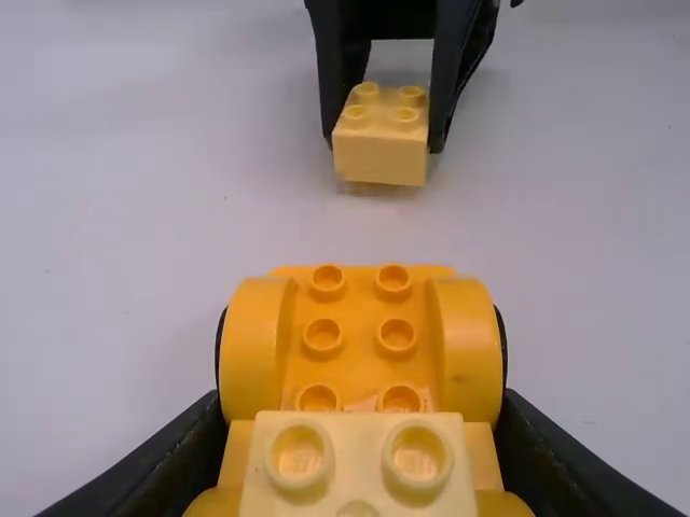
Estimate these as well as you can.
Robot, how far are your fingertips from the pale yellow block seen at <325, 490>? Reply in plain English.
3.8cm away.
